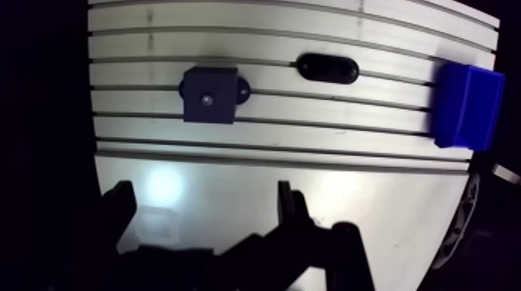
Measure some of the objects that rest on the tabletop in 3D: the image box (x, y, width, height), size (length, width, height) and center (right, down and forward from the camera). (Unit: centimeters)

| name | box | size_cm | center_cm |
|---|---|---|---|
| black oval plastic part | [296, 53, 63, 31] | [9.7, 4.3, 2.3] | [10.9, -12.6, 46.5] |

